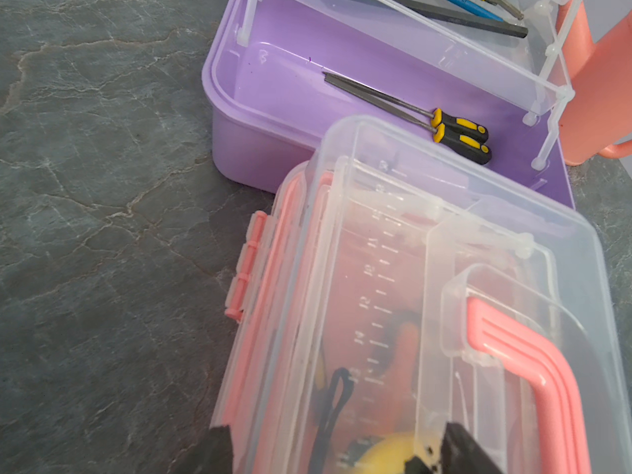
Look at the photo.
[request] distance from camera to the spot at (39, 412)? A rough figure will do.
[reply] 16 cm
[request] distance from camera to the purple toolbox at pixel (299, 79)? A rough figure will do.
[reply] 30 cm
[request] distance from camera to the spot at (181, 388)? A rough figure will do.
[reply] 19 cm
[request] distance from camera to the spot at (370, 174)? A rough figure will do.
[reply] 14 cm
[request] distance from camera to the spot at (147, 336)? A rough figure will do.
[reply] 19 cm
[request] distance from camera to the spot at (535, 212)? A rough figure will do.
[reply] 15 cm
